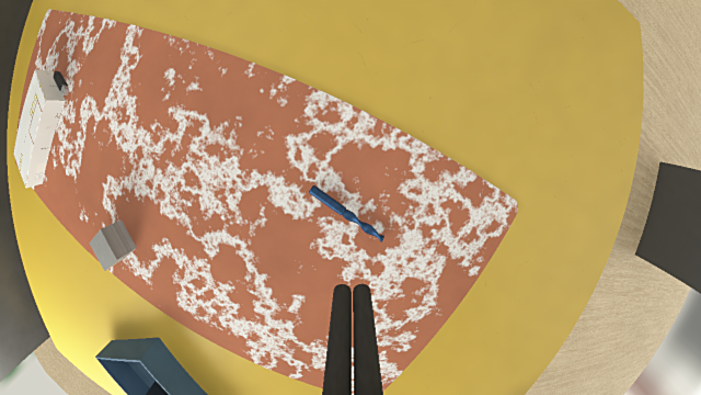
(1) Is the spot at pixel (550, 136) at less than 100 mm from the camera?
a. No
b. Yes
Solution: a
(2) What's the depth to the spot at pixel (593, 341)?
a. 527 mm
b. 1018 mm
c. 141 mm
d. 273 mm
Solution: b
(3) Depth of the block at (112, 245) from the viewer?
a. 116 mm
b. 77 mm
c. 175 mm
Solution: c
(4) Which one's nearer, the spot at pixel (52, 201) or the spot at pixel (227, 46)?
a. the spot at pixel (52, 201)
b. the spot at pixel (227, 46)
Solution: b
(5) distance the spot at pixel (227, 46) and the block at (112, 245)
a. 830 mm
b. 415 mm
c. 207 mm
d. 104 mm
Solution: c
(6) What distance separates the spot at pixel (307, 110) from the camera?
a. 177 mm
b. 357 mm
Solution: a
(7) Give me the range from the camera to the spot at pixel (335, 78).
a. 173 mm
b. 48 mm
c. 91 mm
d. 25 mm
Solution: a
